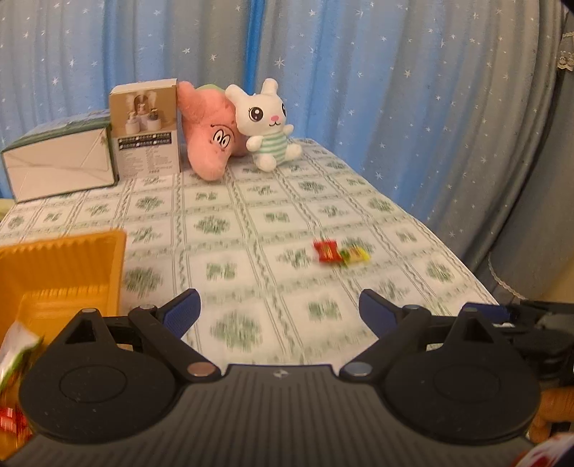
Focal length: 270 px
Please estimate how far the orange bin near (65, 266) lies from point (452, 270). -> 546mm
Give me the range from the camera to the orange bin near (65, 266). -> 246mm
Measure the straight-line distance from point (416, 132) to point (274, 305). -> 777mm
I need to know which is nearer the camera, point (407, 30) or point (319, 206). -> point (319, 206)
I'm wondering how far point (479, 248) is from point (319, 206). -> 1095mm
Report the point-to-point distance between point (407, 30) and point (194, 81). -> 662mm
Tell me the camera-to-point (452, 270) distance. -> 358mm
